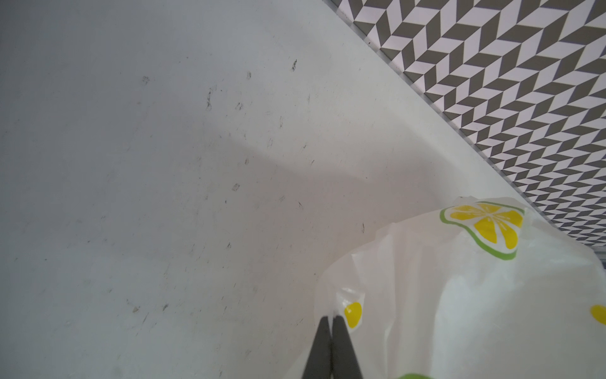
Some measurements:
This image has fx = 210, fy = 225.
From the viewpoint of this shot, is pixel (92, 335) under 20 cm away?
Yes
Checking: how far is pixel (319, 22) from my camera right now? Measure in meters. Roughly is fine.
0.26 m
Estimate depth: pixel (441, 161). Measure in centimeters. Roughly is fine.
35 cm
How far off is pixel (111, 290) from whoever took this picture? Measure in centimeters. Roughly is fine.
13 cm
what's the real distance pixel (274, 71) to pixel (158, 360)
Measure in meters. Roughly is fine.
0.24 m
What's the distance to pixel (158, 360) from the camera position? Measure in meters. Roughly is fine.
0.14 m
